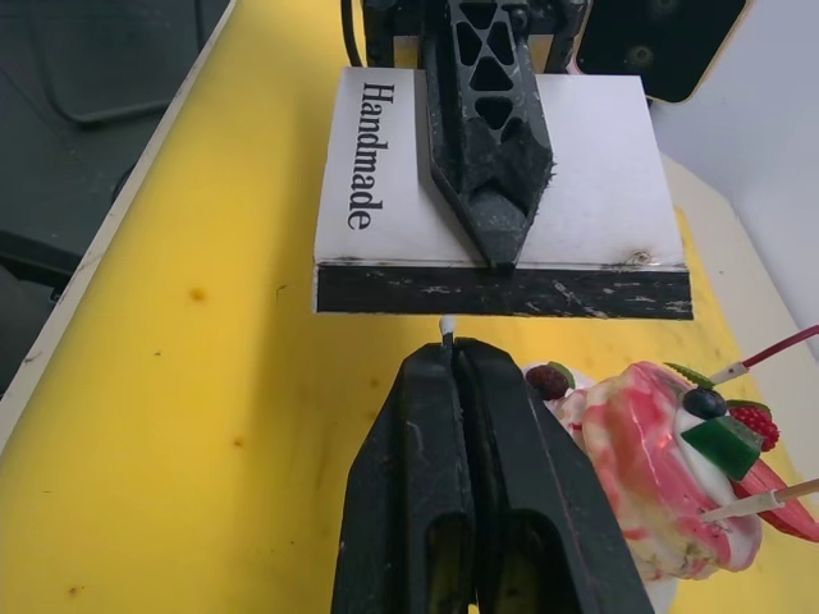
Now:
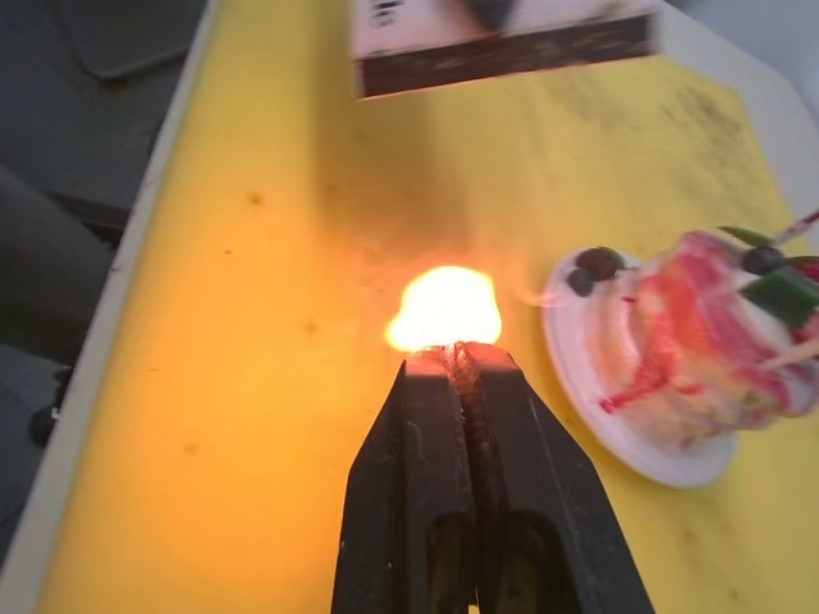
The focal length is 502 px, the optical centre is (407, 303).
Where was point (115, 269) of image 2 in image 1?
[29, 359]
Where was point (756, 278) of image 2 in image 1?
[699, 421]
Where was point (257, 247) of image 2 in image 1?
[193, 347]
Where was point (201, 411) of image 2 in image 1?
[95, 540]
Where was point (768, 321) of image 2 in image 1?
[709, 469]
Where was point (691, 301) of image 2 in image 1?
[636, 440]
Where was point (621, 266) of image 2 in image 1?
[571, 385]
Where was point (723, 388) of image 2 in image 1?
[666, 536]
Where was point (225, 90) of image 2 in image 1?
[185, 175]
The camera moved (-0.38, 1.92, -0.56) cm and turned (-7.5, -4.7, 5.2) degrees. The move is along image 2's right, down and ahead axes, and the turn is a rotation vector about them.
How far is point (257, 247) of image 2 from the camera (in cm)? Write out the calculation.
Match in image 1: (193, 347)
Lens distortion: small
Corrected for the turn = (193, 347) rotated by (7.5, 4.7, -5.2) degrees = (243, 298)
Parallax in y = 298 - 247 = 51 px
Pixels from centre = 298 - 303 = -5 px
Depth = (focal length * move down - pixels from centre * move ahead) / parallax = (502 * 1.92 - (-5) * (-0.56)) / 51 = (963.84 - 2.8) / 51 = 961.04 / 51 = 18.8 cm
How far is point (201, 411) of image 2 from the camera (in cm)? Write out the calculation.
Match in image 1: (95, 540)
Lens distortion: small
Corrected for the turn = (95, 540) rotated by (7.5, 4.7, -5.2) degrees = (181, 478)
Parallax in y = 478 - 411 = 67 px
Pixels from centre = 478 - 303 = 175 px
Depth = (focal length * move down - pixels from centre * move ahead) / parallax = (502 * 1.92 - 175 * (-0.56)) / 67 = (963.84 - (-98)) / 67 = 1061.84 / 67 = 15.8 cm
